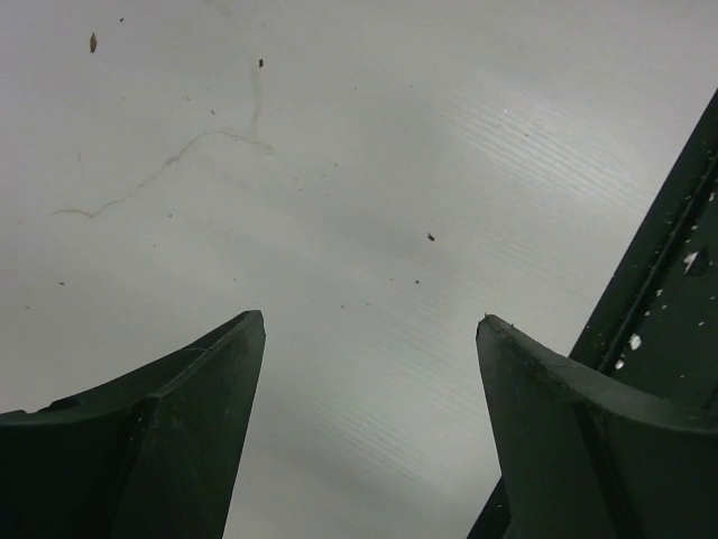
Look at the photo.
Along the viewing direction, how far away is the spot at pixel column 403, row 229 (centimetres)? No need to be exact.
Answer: 30 centimetres
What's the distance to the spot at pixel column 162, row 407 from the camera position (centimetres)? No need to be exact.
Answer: 8 centimetres
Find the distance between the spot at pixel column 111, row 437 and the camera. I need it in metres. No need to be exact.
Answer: 0.06 metres
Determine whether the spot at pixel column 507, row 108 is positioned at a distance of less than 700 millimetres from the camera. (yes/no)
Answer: yes
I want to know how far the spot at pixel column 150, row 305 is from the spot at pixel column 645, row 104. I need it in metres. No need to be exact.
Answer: 0.37 metres
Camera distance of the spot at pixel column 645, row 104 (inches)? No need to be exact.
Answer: 11 inches
